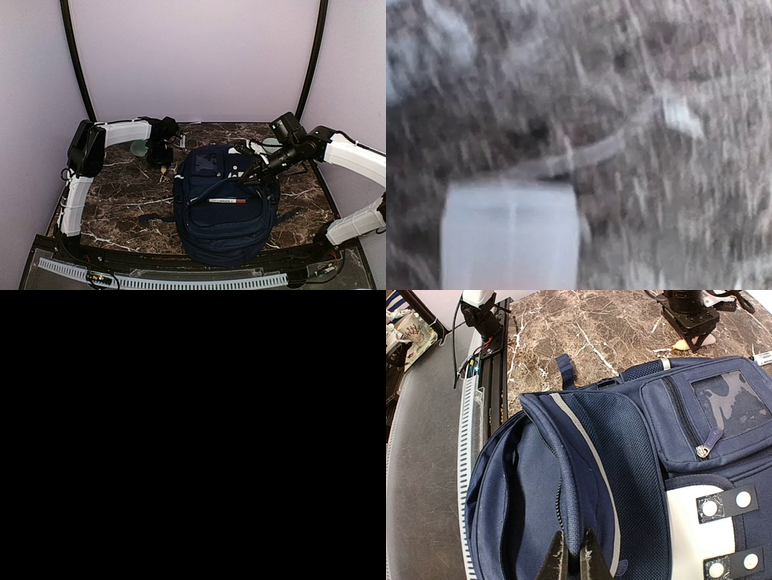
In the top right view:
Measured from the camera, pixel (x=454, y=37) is 3.0 inches away.
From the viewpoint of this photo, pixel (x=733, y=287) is 3.8 inches away.
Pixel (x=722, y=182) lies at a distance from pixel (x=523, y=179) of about 1.6 inches.
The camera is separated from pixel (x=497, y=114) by 3.2 inches.
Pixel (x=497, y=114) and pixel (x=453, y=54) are 0.5 inches apart.
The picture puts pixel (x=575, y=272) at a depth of 3.1 inches.
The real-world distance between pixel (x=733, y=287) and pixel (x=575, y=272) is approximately 1.6 inches.
